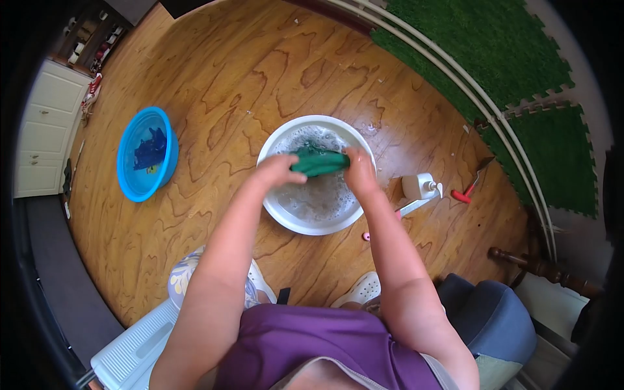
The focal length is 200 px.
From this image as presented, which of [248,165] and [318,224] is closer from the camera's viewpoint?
[318,224]

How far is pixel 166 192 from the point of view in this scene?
665 mm

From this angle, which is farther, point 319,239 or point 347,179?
point 319,239

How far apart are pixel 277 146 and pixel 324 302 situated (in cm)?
58.7

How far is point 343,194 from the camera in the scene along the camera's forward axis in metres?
0.60

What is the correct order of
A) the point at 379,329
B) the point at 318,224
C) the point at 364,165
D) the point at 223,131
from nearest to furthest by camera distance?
the point at 379,329 < the point at 364,165 < the point at 318,224 < the point at 223,131

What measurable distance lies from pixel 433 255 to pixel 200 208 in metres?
0.94

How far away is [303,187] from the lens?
0.59 meters

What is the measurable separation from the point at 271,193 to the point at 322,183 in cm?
15.3

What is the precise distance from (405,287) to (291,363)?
220 millimetres

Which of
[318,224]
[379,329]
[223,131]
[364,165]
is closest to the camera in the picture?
[379,329]

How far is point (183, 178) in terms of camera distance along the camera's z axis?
660 millimetres

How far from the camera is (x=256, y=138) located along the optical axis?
652 millimetres

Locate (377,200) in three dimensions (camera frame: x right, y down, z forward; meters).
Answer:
(0.118, 0.006, 0.377)

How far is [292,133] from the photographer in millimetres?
578

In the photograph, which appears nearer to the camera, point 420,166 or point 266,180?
point 266,180

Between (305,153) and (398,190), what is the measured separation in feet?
1.17

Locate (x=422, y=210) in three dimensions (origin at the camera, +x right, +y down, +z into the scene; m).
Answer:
(0.402, 0.049, 0.677)

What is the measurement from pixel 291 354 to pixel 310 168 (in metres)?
0.38

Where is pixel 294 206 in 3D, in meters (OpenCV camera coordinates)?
(-0.065, 0.026, 0.595)

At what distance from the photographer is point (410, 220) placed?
681mm

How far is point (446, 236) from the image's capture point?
2.276 feet

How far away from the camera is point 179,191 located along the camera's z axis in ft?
2.17
